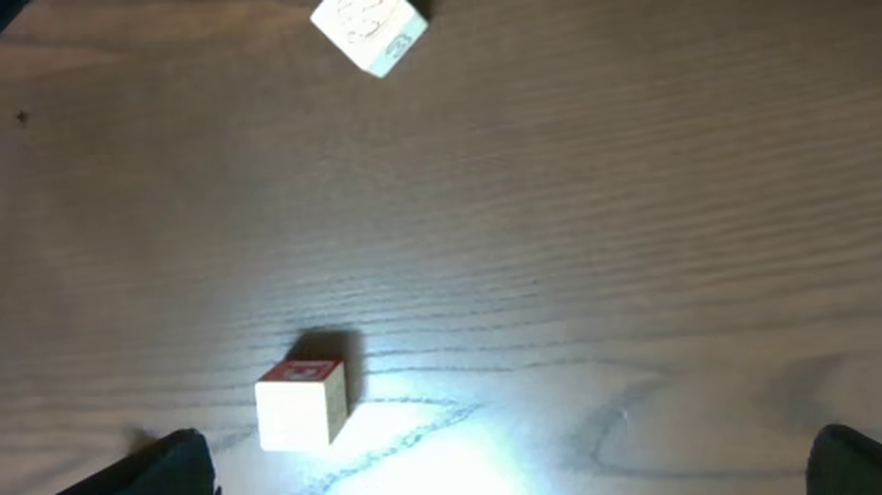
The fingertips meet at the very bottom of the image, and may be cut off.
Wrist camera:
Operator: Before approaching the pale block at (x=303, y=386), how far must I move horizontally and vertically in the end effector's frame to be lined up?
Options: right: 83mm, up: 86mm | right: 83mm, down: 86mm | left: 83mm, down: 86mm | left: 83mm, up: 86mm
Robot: left: 83mm, down: 86mm
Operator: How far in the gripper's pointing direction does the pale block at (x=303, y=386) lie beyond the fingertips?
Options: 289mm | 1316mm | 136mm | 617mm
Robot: 136mm
